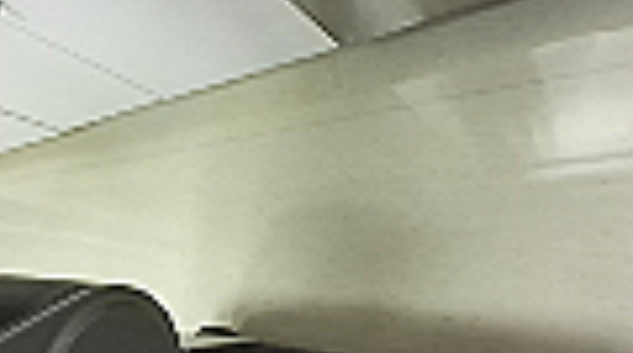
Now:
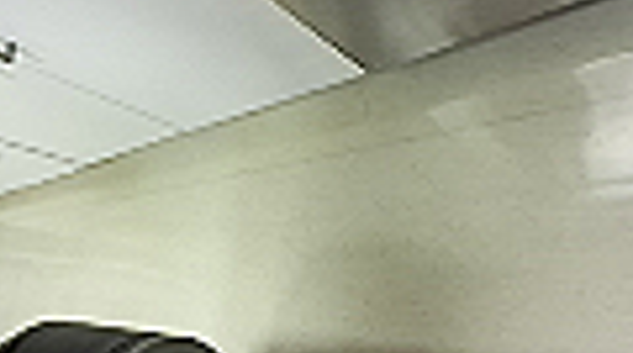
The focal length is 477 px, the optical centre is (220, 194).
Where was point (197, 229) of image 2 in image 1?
[172, 195]
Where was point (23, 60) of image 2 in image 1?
[7, 17]
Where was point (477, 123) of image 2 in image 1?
[438, 98]
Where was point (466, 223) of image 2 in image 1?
[424, 191]
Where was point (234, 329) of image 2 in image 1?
[203, 289]
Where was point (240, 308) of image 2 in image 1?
[210, 270]
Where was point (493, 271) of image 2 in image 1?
[445, 234]
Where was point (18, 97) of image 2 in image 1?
out of view
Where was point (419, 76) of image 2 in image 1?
[388, 53]
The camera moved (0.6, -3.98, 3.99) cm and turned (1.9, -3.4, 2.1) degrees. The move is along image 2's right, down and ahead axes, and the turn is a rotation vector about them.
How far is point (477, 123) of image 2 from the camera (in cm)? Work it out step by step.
In image 1: (438, 98)
Lens distortion: small
With the camera's turn undone = (438, 98) rotated by (-1.9, 3.4, -2.1) degrees = (468, 103)
Shift in y = 103 - 123 = -20 px
Pixels from centre = 103 - 194 = -91 px
Depth = (focal length * move down - pixels from centre * move ahead) / shift = (477 * (-3.98) - (-91) * 3.99) / (-20) = (-1898.46 - (-363.09)) / (-20) = -1535.37 / (-20) = 76.8 cm
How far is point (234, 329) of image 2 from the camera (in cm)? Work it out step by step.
In image 1: (203, 289)
Lens distortion: small
With the camera's turn undone = (203, 289) rotated by (-1.9, 3.4, -2.1) degrees = (235, 306)
Shift in y = 306 - 329 = -23 px
Pixels from centre = 306 - 194 = 112 px
Depth = (focal length * move down - pixels from centre * move ahead) / shift = (477 * (-3.98) - 112 * 3.99) / (-23) = (-1898.46 - 446.88) / (-23) = -2345.34 / (-23) = 102.0 cm
